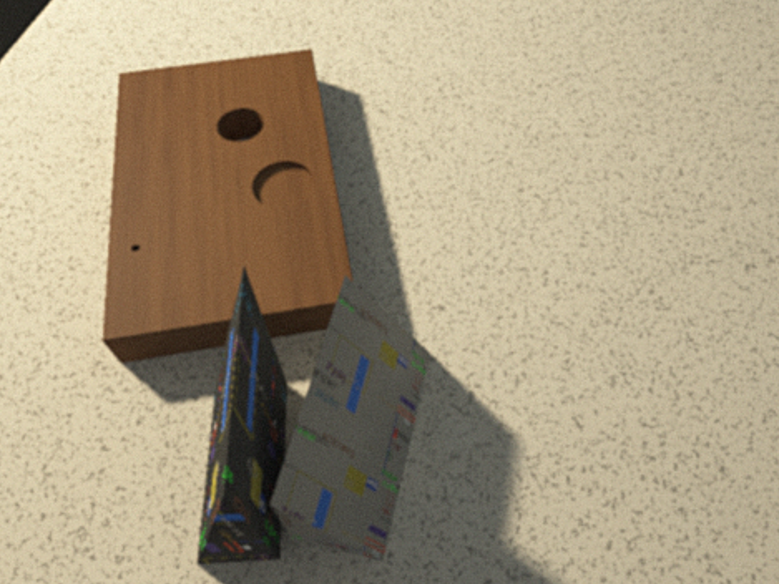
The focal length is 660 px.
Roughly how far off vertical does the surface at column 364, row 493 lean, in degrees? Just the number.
34

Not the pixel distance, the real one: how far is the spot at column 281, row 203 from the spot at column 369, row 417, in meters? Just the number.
0.133

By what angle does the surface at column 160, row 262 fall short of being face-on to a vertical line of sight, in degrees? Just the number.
0

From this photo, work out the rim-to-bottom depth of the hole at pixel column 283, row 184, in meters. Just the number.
0.004

